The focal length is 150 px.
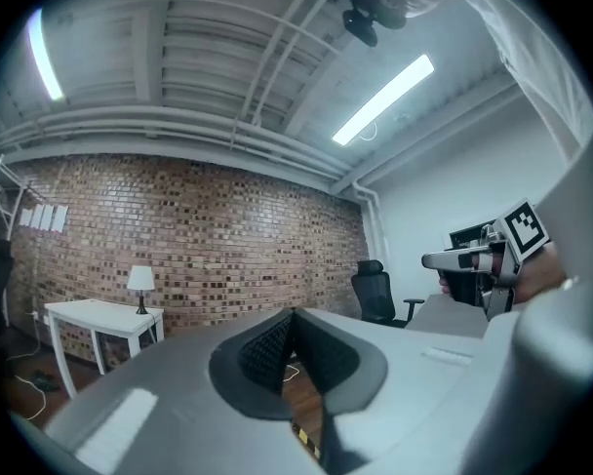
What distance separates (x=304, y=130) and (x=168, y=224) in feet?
6.696

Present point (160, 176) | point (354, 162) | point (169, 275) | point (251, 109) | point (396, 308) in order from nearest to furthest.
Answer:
1. point (169, 275)
2. point (160, 176)
3. point (251, 109)
4. point (396, 308)
5. point (354, 162)

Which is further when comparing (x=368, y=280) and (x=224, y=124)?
(x=368, y=280)

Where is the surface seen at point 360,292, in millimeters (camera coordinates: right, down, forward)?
(685, 585, 1461)

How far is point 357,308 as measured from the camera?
2.133m

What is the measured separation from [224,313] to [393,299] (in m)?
2.397

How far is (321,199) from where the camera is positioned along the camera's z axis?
2294 millimetres

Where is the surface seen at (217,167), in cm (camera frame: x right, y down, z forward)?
(-93.7, -84.4, 153.5)

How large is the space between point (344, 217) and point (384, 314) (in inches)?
64.16

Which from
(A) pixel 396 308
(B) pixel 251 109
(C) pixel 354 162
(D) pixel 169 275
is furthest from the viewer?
(C) pixel 354 162

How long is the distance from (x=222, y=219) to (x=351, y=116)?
1.644 meters

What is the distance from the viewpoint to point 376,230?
228.8 cm

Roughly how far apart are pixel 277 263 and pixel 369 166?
6.043ft

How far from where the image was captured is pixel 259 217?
167.4cm

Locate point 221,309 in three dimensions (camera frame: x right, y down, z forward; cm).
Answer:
(-70.7, 69.1, 123.0)

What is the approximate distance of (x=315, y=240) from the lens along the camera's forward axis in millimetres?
2020

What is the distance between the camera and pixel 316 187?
2298 mm

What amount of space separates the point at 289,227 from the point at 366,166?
1439mm

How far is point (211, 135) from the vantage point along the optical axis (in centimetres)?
123.9

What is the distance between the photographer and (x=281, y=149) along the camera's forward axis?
5.323ft

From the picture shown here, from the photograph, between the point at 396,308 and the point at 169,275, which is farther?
the point at 396,308

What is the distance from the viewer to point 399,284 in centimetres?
199.9
